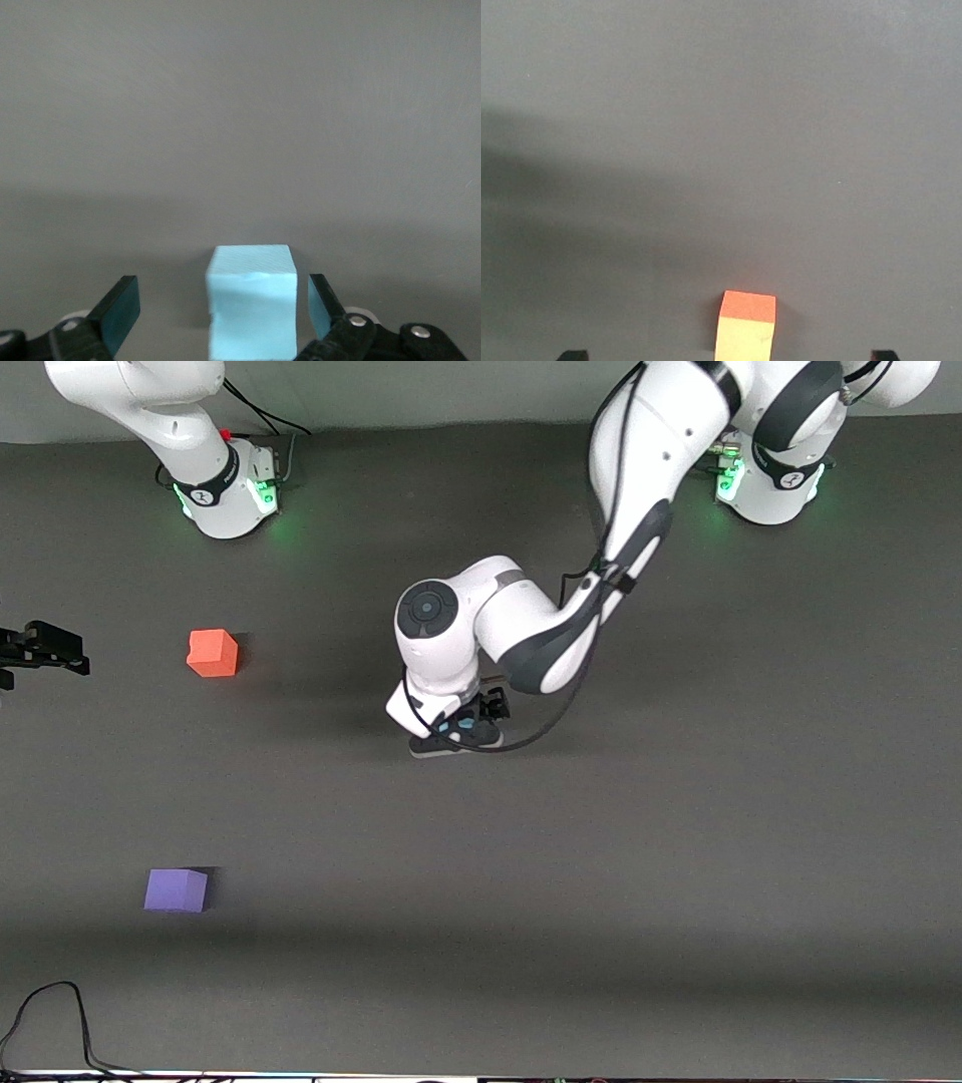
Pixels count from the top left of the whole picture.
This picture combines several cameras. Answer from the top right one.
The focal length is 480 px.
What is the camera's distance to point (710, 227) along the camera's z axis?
54.2 cm

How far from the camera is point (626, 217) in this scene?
550mm

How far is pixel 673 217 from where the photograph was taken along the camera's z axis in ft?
1.784

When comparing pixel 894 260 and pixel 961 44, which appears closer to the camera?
pixel 961 44

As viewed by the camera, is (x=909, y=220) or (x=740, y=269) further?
(x=740, y=269)

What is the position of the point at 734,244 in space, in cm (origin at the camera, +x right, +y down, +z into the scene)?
(1.4, 7.3, 54.3)

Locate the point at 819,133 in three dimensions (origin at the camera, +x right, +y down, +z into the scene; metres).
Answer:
(0.103, -0.049, 0.503)

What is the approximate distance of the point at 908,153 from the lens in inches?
19.53

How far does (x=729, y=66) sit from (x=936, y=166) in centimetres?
24.3

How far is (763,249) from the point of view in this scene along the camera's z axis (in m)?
0.541

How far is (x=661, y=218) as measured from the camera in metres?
0.546

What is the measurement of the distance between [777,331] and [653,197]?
0.712 ft

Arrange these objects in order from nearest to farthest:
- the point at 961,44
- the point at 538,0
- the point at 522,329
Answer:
the point at 961,44
the point at 538,0
the point at 522,329

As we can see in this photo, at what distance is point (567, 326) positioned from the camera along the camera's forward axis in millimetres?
594

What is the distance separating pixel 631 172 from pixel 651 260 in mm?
105

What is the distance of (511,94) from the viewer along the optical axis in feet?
1.749

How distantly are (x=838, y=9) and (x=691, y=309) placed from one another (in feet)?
1.214

